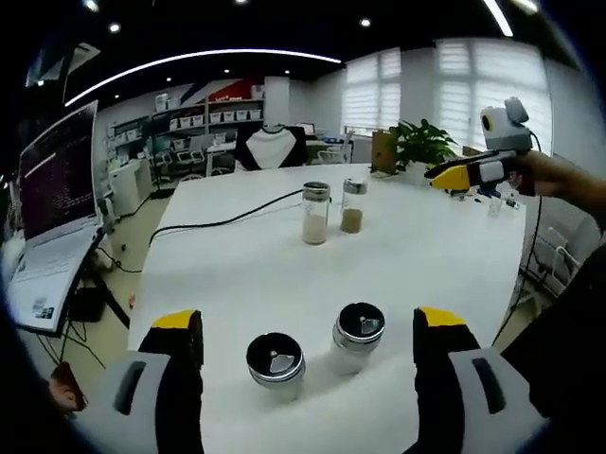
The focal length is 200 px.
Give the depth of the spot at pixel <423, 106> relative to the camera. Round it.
Approximately 212 centimeters
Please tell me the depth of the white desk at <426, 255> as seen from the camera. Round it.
Approximately 38 centimeters
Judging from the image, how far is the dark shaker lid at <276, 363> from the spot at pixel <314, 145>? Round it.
Approximately 315 centimeters
